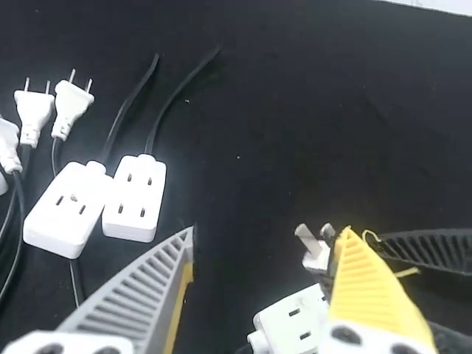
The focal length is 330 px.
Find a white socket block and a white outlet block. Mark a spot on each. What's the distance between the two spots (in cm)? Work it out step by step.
White socket block: pixel (131, 210), depth ≈ 18.7 cm
White outlet block: pixel (289, 326), depth ≈ 18.1 cm
Gap in the image plane ≈ 10.6 cm
Depth gap = 18.7 − 18.1 = 0.6 cm
Total distance = √(gap in the image plane² + depth gap²) = √(10.6² + 0.6²) = 10.6 cm
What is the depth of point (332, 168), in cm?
26.9
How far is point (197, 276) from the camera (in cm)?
19.8
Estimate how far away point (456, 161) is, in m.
0.307
